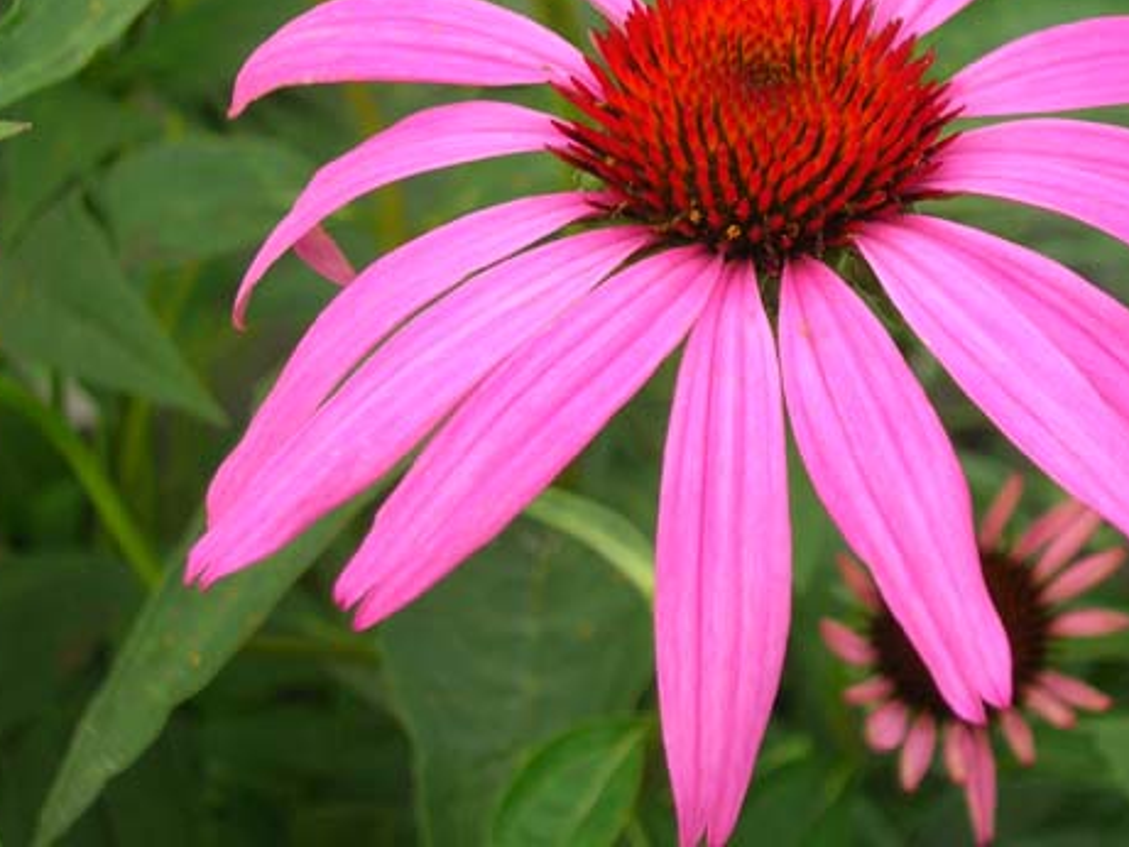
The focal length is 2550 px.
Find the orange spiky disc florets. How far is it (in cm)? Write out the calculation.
Position in the image: (757, 116)
Edge pixels: (566, 96), (944, 121)
Size in the image = √((944 - 566)² + (121 - 96)²) = 379 px
Physical size ≈ 3.5 cm
Distance = focal length × physical size / size in the image = 2550 × 3.5 / 379 = 23.5 cm
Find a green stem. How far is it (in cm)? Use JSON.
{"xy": [74, 461], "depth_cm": 29.8}
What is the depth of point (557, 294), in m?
0.220
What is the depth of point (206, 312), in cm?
37.7
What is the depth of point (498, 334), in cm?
21.4
